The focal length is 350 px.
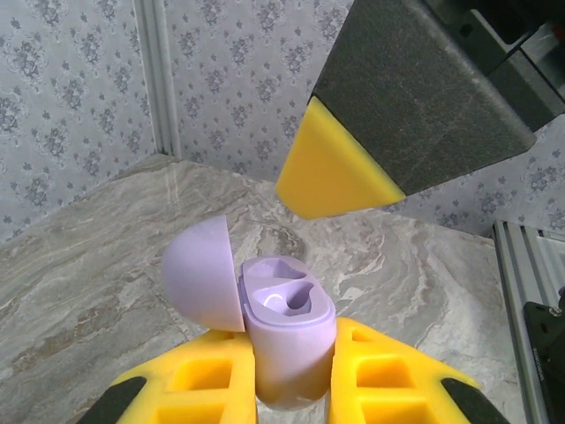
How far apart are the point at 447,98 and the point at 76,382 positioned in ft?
1.376

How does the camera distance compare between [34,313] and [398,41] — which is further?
[34,313]

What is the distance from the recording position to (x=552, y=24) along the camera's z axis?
0.271ft

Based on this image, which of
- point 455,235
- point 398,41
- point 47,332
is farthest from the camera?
point 455,235

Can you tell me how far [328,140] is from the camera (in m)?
0.092

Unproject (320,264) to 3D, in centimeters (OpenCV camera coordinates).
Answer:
(5.1, 7.8, 51.9)

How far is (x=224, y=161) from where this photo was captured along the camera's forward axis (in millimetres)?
815

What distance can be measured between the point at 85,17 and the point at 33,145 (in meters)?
0.230

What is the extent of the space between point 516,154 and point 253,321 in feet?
0.249

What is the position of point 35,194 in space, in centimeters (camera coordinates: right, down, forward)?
(-41.3, -2.9, 56.4)

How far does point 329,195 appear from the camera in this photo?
0.104 meters

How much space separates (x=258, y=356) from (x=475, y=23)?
0.093 m

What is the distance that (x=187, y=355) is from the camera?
0.226 ft

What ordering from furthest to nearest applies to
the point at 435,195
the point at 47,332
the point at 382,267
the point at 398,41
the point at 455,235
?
the point at 435,195 > the point at 455,235 > the point at 382,267 > the point at 47,332 > the point at 398,41

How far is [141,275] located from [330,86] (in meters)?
0.459

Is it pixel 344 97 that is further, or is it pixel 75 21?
pixel 75 21

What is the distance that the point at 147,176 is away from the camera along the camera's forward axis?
2.294ft

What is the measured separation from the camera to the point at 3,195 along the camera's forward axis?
51.7 cm

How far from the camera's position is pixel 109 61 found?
0.637m

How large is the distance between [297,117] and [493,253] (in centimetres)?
43.0

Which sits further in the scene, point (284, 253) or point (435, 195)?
point (435, 195)

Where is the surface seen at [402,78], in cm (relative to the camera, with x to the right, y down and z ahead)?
(2.8, -3.3, 8.5)

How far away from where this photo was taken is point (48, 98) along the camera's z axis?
0.547 metres
